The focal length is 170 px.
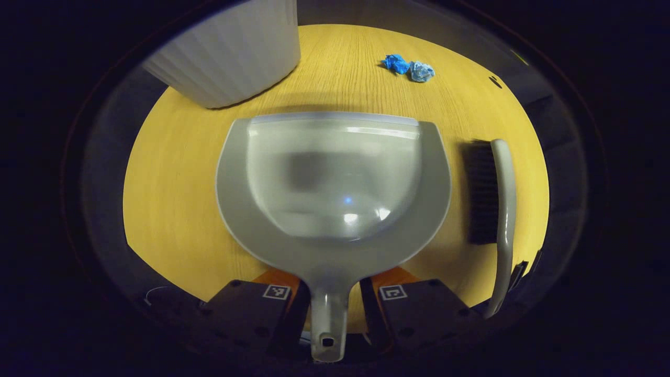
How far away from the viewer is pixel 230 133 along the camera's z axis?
124 mm

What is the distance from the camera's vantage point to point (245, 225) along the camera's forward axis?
0.116m

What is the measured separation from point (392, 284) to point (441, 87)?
10.60 inches

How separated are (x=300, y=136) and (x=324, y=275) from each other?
13.0 cm

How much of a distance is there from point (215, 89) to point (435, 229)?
0.803 feet

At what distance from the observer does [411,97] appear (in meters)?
0.156

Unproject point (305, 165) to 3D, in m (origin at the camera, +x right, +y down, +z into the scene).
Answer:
(-0.025, -0.026, 0.144)

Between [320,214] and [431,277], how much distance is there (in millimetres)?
144

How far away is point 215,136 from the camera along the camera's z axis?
159 millimetres

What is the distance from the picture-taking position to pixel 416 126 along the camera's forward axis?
0.137m

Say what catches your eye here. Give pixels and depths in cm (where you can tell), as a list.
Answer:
- white ribbed garbage bin [230,47]
- grey dustpan [335,173]: 14.4 cm
- yellow wooden table [172,198]
- small broom [504,209]

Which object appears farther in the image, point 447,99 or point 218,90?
point 447,99

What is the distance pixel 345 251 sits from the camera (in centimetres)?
12.1

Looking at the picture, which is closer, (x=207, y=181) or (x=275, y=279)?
(x=275, y=279)

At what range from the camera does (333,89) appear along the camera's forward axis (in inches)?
6.23

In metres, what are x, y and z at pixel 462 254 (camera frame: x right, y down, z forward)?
(0.149, 0.082, 0.137)

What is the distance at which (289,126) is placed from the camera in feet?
0.462
